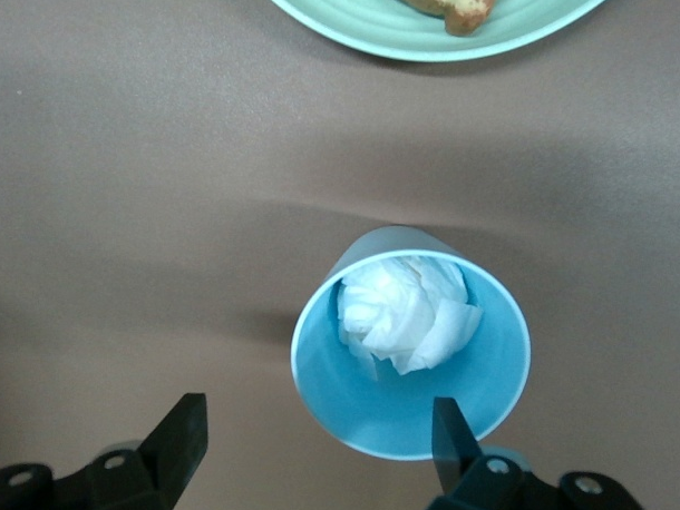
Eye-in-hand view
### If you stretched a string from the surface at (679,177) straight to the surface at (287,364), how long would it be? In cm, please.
21.4 cm

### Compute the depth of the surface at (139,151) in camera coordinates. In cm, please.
20.9 cm

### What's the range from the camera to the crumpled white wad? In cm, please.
17.0 cm

